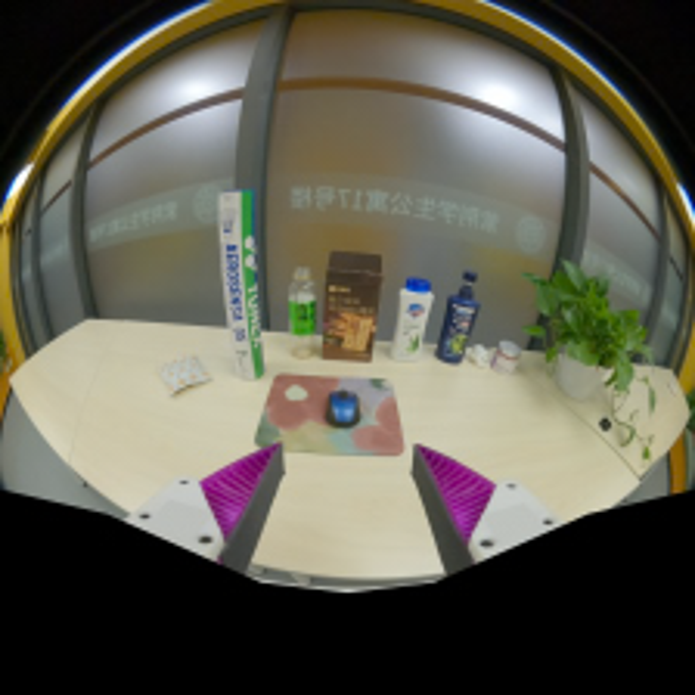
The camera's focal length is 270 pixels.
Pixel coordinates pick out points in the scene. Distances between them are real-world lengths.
dist the spot at pixel (380, 150) to the spot at pixel (389, 473):
73.3 cm
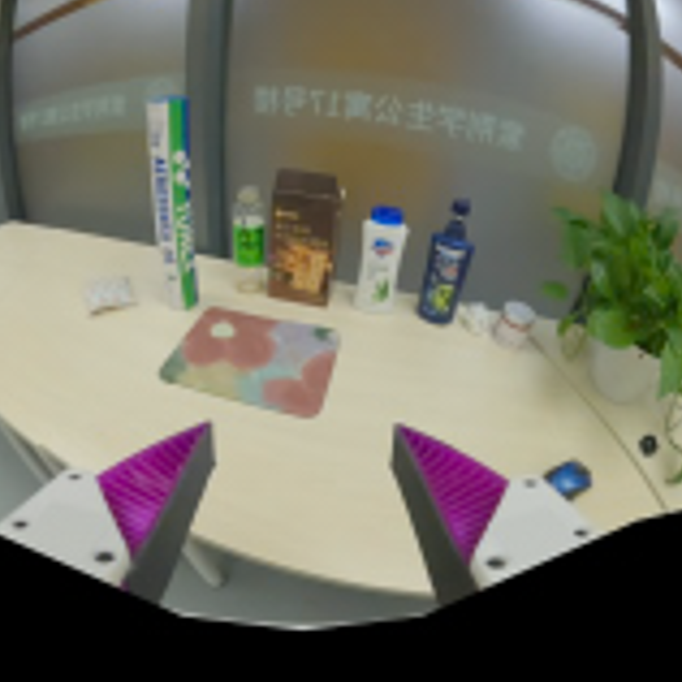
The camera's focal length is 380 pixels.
dist the spot at pixel (53, 325) to the spot at pixel (567, 71):
116.7 cm
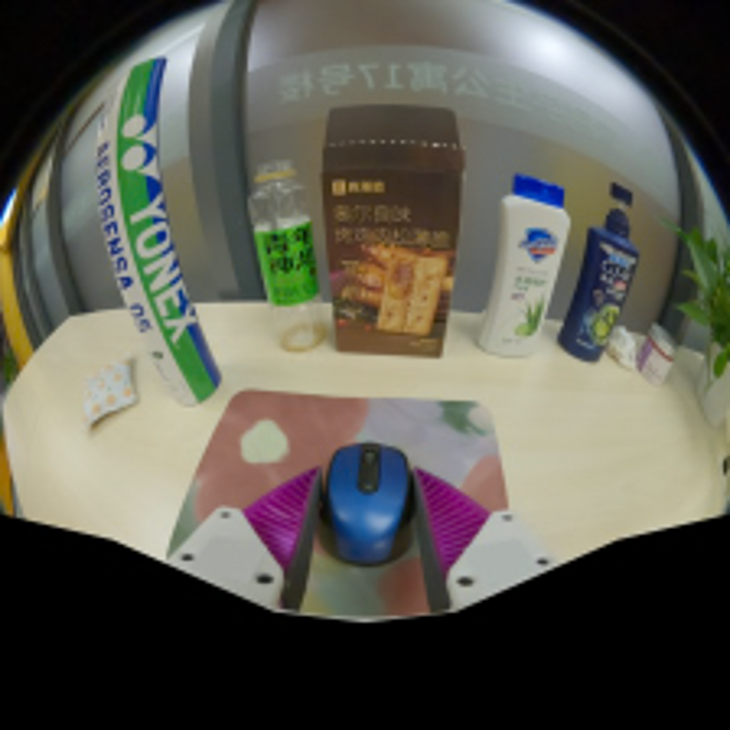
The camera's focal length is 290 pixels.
dist the spot at pixel (568, 278) to the spot at pixel (578, 464):
37.0 cm
